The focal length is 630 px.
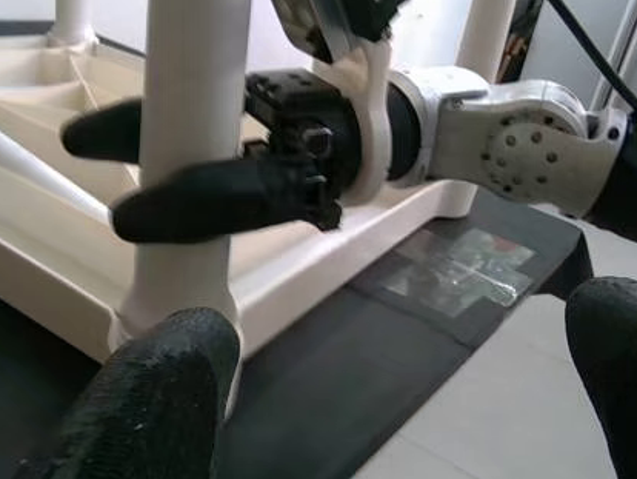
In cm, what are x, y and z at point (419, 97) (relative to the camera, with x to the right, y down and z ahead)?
(4.5, -6.3, 28.0)

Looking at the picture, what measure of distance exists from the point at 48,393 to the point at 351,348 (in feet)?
0.47

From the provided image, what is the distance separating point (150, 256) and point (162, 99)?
58 millimetres

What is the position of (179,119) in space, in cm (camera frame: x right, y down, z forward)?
(-4.7, -4.0, 21.2)

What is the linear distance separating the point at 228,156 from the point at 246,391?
12.1 cm

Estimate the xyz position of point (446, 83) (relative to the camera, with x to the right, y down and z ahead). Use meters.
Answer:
(0.060, -0.073, 0.291)

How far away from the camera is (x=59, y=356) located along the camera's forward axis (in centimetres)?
28.7

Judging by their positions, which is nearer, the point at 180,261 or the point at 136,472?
the point at 136,472

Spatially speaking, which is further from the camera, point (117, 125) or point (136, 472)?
point (117, 125)

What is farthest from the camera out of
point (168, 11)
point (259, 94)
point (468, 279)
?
point (468, 279)

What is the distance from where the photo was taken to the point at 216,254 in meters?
0.23

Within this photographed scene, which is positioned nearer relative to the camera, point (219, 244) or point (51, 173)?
point (219, 244)

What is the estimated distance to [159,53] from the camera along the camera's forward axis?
8.13 inches

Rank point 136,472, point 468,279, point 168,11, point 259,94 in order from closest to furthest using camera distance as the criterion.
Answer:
point 136,472 → point 168,11 → point 259,94 → point 468,279

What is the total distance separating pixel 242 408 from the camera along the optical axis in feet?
0.92

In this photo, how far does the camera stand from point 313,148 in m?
0.24

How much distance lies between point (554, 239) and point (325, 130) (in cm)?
34.6

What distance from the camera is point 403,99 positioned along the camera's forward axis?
27.9cm

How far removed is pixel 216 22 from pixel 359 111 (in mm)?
73

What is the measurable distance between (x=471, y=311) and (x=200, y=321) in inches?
12.30

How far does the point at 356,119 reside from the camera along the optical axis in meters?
0.25

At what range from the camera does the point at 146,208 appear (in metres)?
0.22

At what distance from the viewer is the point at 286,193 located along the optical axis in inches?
8.87
